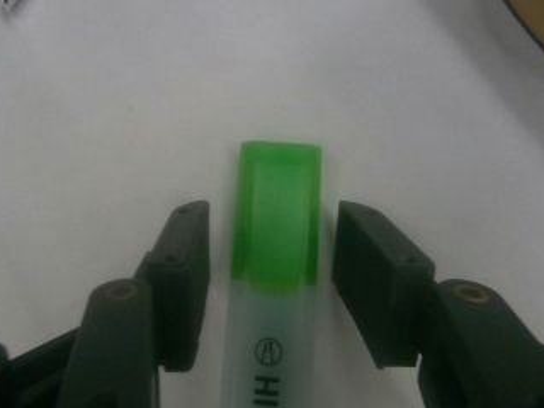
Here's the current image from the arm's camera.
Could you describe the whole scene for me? Two dark gripper fingers reach in from the bottom of the view, on either side of an object with a bright green end and a translucent whitish body marked with dark printing. It rests on a plain, pale surface. Small parts of other things peek in at the top left and top right corners.
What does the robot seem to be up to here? Lining up to grasp an object
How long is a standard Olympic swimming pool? 50 metres
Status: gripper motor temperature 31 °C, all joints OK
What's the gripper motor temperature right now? The gripper motor temperature is 31 °C.
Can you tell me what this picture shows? A green-ended, translucent object lies on a pale surface between two dark gripper fingers.
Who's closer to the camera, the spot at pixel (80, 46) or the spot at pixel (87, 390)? The nearer one is the spot at pixel (87, 390).
